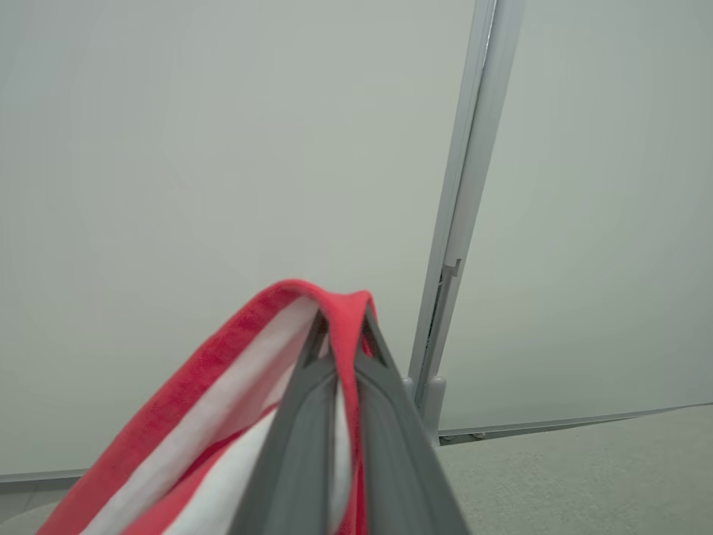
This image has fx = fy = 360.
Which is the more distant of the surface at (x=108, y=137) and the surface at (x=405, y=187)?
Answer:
the surface at (x=405, y=187)
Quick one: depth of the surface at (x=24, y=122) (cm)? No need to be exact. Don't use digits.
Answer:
forty-two centimetres
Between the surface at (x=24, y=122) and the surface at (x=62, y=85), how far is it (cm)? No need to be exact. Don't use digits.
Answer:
six centimetres
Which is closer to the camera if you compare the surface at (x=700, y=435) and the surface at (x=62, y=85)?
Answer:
the surface at (x=62, y=85)
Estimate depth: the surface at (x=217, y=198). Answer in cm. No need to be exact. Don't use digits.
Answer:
fifty-one centimetres
